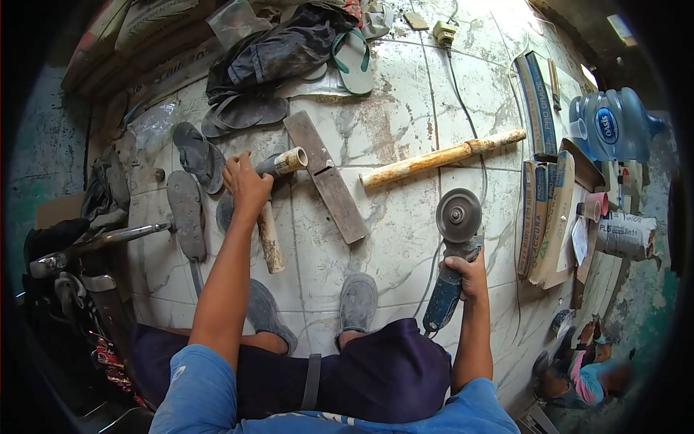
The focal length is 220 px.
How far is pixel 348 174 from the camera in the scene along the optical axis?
1.831 ft

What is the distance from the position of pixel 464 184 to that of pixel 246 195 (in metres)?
0.567

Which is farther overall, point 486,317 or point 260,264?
point 260,264

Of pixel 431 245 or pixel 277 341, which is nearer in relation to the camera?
pixel 277 341

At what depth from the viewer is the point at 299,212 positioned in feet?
1.850

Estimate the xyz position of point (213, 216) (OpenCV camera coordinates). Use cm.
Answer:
(-38.1, -1.4, 55.1)

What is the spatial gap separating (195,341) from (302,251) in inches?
14.69

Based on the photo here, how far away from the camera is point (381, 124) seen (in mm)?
540

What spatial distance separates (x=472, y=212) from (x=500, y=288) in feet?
1.761

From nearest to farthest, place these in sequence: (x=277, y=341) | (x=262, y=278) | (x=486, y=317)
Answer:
(x=486, y=317) → (x=277, y=341) → (x=262, y=278)

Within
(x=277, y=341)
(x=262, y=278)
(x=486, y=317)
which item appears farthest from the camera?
(x=262, y=278)

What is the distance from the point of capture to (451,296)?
37.4 cm

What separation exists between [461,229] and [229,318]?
1.316 ft

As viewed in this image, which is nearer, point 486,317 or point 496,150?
point 486,317

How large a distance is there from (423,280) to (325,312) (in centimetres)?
30.3

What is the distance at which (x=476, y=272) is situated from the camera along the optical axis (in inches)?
13.80

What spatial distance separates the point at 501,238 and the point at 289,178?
0.685 m

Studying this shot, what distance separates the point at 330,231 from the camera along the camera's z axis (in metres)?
0.575

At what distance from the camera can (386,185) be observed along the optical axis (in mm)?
567

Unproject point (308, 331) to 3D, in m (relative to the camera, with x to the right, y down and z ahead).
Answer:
(-0.119, 0.345, 0.626)

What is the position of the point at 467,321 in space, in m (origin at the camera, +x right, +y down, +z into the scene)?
(0.238, 0.197, 0.359)

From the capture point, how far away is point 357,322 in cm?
54.4

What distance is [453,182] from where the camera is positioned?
574 millimetres
